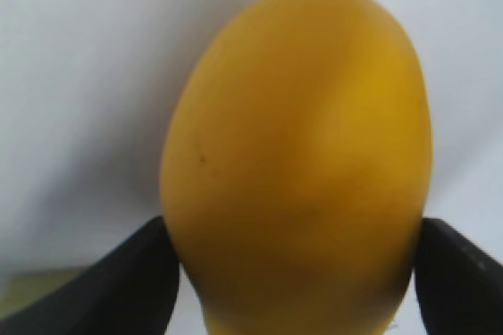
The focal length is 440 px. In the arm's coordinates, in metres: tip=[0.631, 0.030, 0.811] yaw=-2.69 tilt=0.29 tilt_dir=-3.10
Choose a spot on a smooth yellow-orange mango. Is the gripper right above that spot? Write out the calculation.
Smooth yellow-orange mango: pixel (297, 170)
Where the gripper would land: (269, 193)
Offset right in the image ≈ -0.007 m (measured in the arm's xy plane; from this camera angle, the point appears right of the landing spot)
Offset up in the image ≈ 0.043 m
Image right, in the arm's axes = (cos(yaw), sin(yaw)) = (cos(-2.69), sin(-2.69)) = (-0.900, -0.436)
Image up, in the arm's axes = (-sin(yaw), cos(yaw)) = (0.436, -0.900)
Move = offset right · image right + offset up · image up = -0.007 · (-0.900, -0.436) + 0.043 · (0.436, -0.900) = (0.025, -0.036) m
Goal = tip + move = (0.631, 0.030) + (0.025, -0.036) = (0.656, -0.006) m
Distance to move = √(0.025² + (-0.036)²) = 0.044 m
Lined up (within 0.02 m)? 0.044 ≥ 0.02, so no
